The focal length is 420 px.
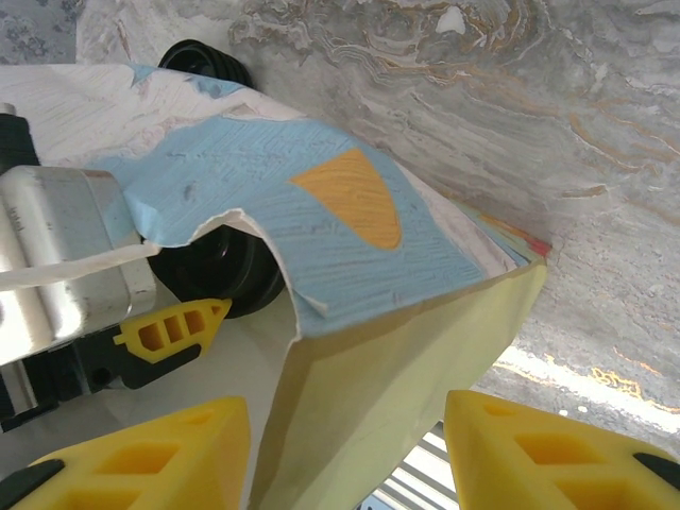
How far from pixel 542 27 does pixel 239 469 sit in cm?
29.7

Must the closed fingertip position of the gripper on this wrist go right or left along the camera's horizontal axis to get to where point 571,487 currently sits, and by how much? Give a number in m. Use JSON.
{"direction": "right", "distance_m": 0.031}

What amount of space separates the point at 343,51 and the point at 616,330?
28.6 cm

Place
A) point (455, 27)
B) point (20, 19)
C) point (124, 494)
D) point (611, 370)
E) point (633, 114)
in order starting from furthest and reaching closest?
1. point (20, 19)
2. point (455, 27)
3. point (611, 370)
4. point (633, 114)
5. point (124, 494)

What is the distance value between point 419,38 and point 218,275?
228 millimetres

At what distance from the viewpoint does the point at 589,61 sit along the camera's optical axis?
249 mm

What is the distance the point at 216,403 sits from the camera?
8.6 cm

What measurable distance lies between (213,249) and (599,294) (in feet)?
0.777

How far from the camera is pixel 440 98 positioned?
0.301 m

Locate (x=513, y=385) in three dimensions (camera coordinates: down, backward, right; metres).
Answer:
(0.094, -0.298, 0.124)

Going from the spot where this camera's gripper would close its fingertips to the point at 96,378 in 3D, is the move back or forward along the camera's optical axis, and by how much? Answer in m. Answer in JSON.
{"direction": "forward", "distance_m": 0.053}

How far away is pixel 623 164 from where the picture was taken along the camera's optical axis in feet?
0.808

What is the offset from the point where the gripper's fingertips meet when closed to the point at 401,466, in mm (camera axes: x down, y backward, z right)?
(149, -266, 51)

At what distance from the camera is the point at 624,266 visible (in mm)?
253

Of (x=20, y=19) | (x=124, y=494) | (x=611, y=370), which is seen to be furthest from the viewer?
(x=20, y=19)

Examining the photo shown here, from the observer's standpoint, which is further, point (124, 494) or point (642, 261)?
point (642, 261)

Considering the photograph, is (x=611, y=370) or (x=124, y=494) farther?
(x=611, y=370)

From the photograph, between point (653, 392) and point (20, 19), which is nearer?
point (653, 392)

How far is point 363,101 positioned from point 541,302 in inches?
7.98

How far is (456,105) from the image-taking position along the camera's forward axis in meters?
0.295

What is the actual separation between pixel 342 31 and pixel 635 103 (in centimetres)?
21.8

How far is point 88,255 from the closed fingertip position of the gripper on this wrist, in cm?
7.2

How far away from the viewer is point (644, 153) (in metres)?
0.240

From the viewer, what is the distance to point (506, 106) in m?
0.278

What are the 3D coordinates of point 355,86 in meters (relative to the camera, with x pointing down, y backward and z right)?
(-0.137, -0.337, 0.011)

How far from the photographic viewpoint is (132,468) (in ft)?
0.237

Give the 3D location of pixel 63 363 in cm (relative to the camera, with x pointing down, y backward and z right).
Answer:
(3.9, -14.8, -10.0)
